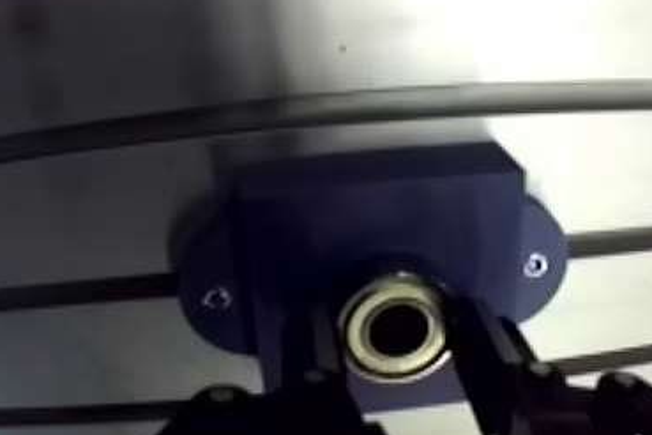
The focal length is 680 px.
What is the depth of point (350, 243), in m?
0.177
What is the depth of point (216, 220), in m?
0.194
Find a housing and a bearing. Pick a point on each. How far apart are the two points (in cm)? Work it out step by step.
Housing: at (364, 213), depth ≈ 17.3 cm
Bearing: at (403, 326), depth ≈ 18.3 cm
Difference across the image ≈ 3.2 cm
Depth difference = 18.3 - 17.3 = 1.0 cm
Straight-line distance = √(difference across the image² + depth difference²) = √(3.2² + 1.0²) = 3.4 cm
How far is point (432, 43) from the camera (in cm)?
17.4
